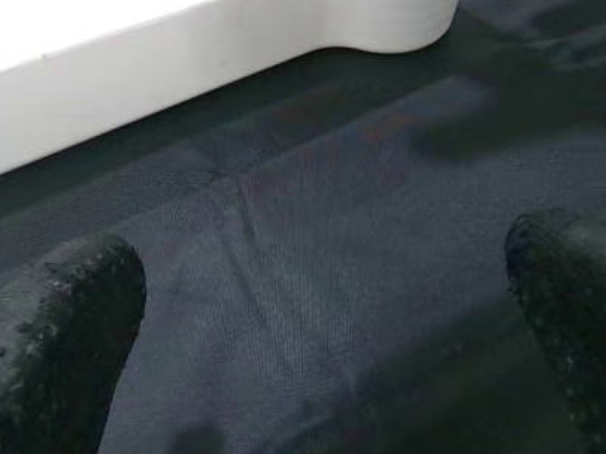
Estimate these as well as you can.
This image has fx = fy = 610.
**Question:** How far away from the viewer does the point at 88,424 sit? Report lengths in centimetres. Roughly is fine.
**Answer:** Estimated at 8 centimetres.

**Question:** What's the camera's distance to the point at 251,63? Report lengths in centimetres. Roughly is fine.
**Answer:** Depth: 23 centimetres.

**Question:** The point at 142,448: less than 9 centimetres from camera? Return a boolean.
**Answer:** false

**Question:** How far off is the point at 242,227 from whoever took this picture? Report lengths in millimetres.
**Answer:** That's 202 millimetres.

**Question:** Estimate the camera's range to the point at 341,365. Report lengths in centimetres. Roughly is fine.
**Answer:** It's 18 centimetres away.

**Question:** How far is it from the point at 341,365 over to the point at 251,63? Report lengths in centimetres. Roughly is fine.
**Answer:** approx 12 centimetres

